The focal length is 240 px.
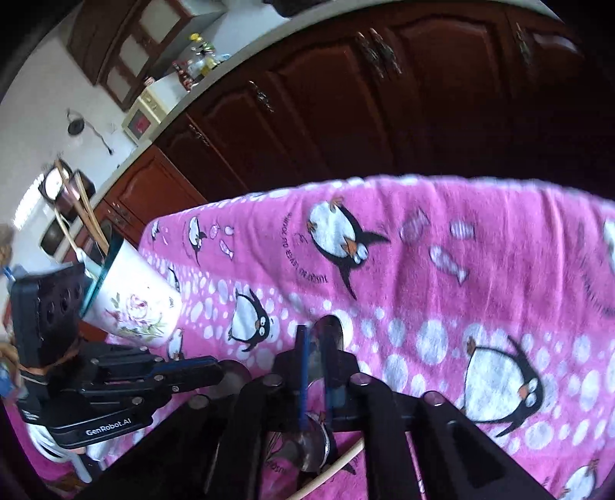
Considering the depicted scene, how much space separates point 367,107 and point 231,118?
1.719ft

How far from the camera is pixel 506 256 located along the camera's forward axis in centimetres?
8.7

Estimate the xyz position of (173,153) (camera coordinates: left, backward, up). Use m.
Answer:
(0.738, -1.008, 0.649)

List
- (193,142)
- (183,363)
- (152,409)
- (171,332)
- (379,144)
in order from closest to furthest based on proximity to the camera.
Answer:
(152,409) → (183,363) → (171,332) → (379,144) → (193,142)

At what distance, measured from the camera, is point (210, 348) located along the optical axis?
204 mm

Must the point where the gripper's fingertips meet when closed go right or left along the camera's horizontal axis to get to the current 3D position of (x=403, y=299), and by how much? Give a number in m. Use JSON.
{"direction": "right", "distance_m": 0.051}

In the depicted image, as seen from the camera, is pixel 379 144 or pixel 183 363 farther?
pixel 379 144

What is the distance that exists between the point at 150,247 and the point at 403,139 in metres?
0.751

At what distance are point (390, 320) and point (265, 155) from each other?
0.949 meters

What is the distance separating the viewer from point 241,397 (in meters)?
0.068

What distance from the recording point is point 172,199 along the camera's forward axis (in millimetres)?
1130

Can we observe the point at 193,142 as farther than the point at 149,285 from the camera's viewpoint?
Yes

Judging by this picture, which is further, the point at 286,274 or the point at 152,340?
the point at 152,340

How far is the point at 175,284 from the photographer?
0.301 m

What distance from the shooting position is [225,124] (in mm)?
784

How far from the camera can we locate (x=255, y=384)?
0.076 metres

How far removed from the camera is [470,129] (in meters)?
0.481

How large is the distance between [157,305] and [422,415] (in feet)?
0.916

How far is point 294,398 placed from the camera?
0.240 feet

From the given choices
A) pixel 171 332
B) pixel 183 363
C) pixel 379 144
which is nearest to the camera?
pixel 183 363

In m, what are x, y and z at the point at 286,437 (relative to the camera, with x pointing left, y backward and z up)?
(0.015, -0.124, -0.104)

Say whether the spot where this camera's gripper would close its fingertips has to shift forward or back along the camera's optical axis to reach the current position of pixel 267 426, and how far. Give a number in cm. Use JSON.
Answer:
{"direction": "back", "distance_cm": 6.5}

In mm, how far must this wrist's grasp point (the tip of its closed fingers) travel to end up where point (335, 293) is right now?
36

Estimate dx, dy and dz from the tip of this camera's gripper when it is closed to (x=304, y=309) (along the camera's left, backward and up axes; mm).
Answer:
(5, -38, 11)

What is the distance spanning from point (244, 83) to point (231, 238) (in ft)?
2.434

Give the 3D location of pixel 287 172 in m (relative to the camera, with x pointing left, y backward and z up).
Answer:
(0.097, -0.945, 0.428)
